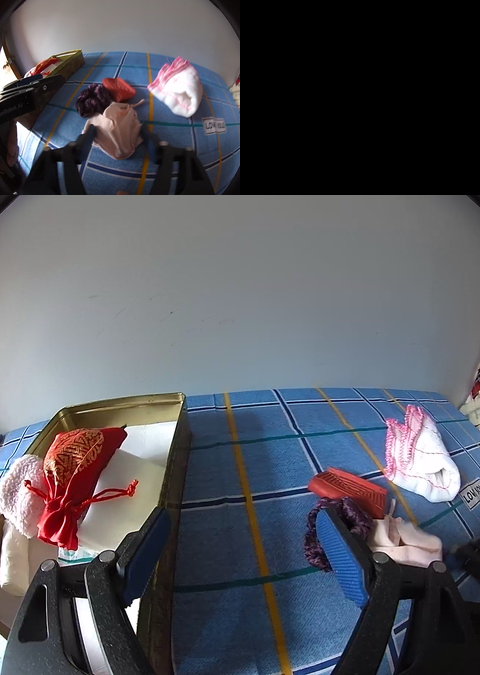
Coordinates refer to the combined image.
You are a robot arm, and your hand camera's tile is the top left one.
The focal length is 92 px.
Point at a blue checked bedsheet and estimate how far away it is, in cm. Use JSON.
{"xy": [176, 133], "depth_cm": 11.1}
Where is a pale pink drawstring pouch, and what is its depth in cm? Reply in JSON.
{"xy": [120, 120], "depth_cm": 10.6}
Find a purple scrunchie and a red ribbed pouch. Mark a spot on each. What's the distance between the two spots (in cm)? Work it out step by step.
Purple scrunchie: at (91, 100), depth ~ 13.0 cm
Red ribbed pouch: at (120, 88), depth ~ 15.8 cm
Gap across the image ~ 4.7 cm
Depth gap = 15.8 - 13.0 = 2.8 cm
Distance = sqrt(gap across the image**2 + depth gap**2) = sqrt(4.7**2 + 2.8**2) = 5.5 cm
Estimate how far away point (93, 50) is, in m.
0.336
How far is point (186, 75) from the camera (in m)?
0.127
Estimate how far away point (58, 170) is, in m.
0.086
